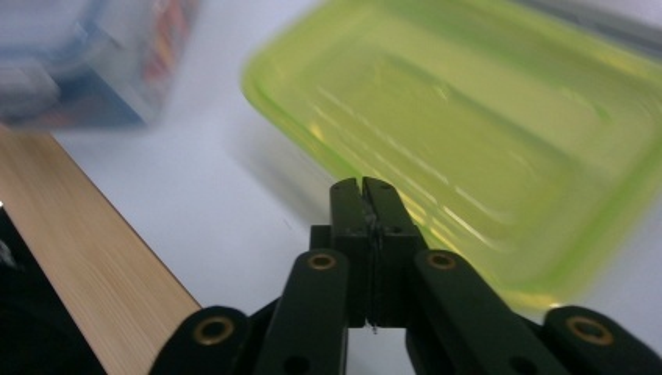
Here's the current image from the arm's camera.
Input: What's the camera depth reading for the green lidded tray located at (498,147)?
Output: About 17cm.
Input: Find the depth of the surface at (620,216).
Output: About 15cm.
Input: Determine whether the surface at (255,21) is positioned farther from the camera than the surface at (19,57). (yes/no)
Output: Yes.
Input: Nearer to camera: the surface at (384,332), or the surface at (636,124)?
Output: The surface at (384,332).
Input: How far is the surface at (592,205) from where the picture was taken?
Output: About 15cm.
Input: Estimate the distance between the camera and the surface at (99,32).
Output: About 16cm.
